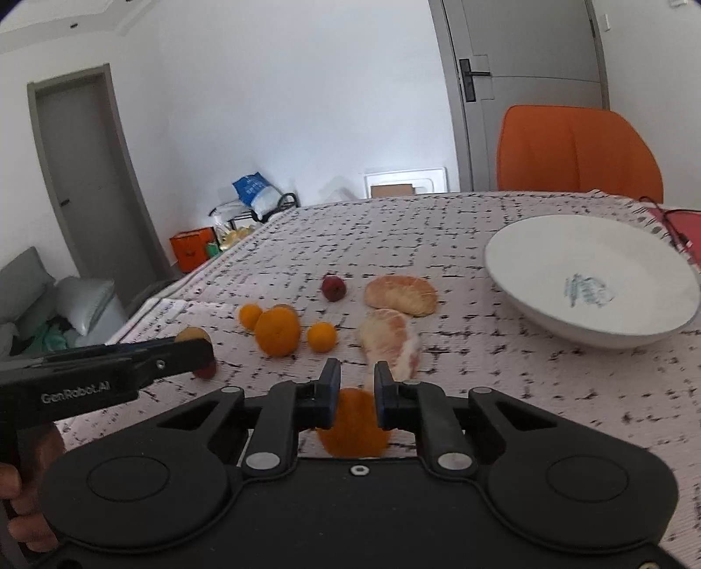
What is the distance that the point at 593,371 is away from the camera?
176 millimetres

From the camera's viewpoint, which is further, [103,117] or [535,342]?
[103,117]

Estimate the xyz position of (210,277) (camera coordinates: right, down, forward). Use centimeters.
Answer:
(-21.3, -1.6, 43.5)

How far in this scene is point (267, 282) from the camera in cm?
37.8

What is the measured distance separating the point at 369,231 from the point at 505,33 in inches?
61.57

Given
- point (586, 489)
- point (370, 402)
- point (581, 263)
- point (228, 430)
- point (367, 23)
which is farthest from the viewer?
point (367, 23)

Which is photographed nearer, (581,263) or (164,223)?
(581,263)

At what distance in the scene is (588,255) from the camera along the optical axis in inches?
10.85

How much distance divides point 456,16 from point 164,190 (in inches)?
100.31

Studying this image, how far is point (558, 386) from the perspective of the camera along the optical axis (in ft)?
0.581

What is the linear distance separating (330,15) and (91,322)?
2.047 m

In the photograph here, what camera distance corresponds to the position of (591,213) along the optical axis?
375 millimetres

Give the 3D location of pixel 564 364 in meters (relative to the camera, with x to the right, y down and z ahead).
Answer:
(0.141, 0.052, 0.190)

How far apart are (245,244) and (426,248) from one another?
31.9cm

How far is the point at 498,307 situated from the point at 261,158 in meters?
2.101

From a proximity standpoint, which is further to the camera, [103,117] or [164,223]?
[164,223]

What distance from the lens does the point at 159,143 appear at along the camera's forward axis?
2.139 m

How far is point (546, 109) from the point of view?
2.128ft

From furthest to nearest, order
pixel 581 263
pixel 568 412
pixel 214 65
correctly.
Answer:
pixel 214 65 > pixel 581 263 > pixel 568 412

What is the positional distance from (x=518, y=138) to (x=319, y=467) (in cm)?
80.3

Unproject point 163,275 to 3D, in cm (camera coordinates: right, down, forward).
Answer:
(-176.7, -11.9, 256.8)

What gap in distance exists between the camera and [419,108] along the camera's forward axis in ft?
5.042

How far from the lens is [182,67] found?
1.724m
